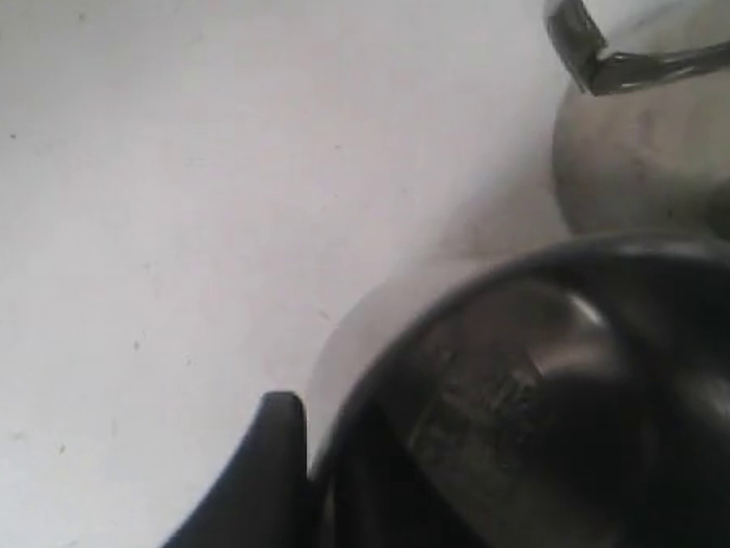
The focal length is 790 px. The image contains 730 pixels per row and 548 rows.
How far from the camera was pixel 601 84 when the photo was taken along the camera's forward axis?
198 mm

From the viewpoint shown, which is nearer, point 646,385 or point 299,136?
point 646,385

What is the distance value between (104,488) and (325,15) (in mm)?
122

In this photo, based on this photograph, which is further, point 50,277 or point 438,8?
point 438,8

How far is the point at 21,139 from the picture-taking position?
0.172 meters

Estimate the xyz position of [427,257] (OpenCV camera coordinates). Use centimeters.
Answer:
(1.5, -0.4, 20.0)

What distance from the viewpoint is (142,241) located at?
18.0cm

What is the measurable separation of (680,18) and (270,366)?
14.2cm

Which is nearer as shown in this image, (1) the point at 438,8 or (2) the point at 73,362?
(2) the point at 73,362

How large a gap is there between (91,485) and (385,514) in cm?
11.4

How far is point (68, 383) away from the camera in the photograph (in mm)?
175

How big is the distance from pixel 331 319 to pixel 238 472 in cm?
10.2

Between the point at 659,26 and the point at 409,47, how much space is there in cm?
7.0

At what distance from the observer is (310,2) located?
19.2cm

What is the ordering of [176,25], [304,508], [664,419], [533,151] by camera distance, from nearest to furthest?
[304,508], [664,419], [176,25], [533,151]

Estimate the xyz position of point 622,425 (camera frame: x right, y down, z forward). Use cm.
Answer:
(4.9, 2.9, 15.8)

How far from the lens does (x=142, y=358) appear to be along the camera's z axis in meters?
0.179

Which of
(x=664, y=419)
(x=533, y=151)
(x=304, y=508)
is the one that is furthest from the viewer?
(x=533, y=151)

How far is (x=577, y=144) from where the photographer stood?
203mm

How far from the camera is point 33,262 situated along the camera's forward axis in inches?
6.79

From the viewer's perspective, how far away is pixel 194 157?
183 mm

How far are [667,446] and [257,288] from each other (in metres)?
0.092

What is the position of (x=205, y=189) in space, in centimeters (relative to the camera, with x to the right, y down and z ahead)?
(-3.7, -2.0, 18.4)
